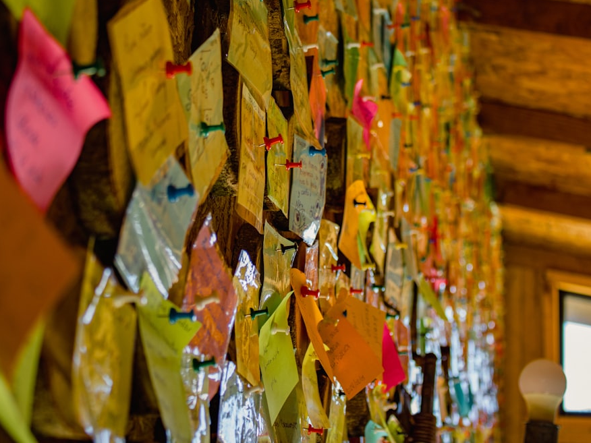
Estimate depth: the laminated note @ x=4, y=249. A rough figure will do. Roughly 44 centimetres
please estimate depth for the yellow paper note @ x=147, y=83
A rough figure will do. Roughly 58 centimetres
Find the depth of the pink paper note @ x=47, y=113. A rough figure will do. Roughly 50 centimetres
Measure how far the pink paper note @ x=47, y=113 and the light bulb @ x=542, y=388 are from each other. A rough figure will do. Roughly 104 centimetres
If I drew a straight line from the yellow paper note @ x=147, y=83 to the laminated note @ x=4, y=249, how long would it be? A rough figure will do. Roughly 16 centimetres
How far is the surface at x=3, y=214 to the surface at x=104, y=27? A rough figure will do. Roughly 13 centimetres
